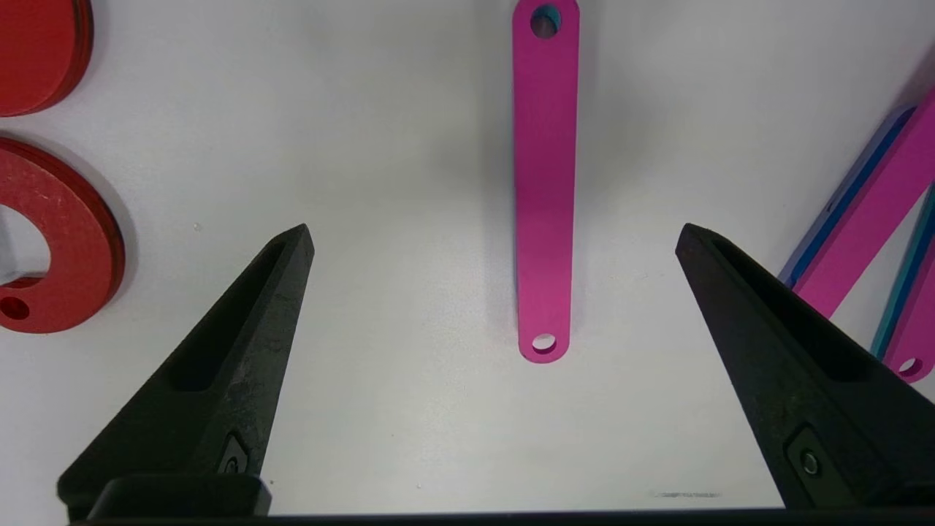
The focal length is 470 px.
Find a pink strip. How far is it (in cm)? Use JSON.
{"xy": [543, 55], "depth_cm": 14.3}
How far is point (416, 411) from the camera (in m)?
0.208
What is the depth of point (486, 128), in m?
0.161
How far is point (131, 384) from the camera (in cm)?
19.6
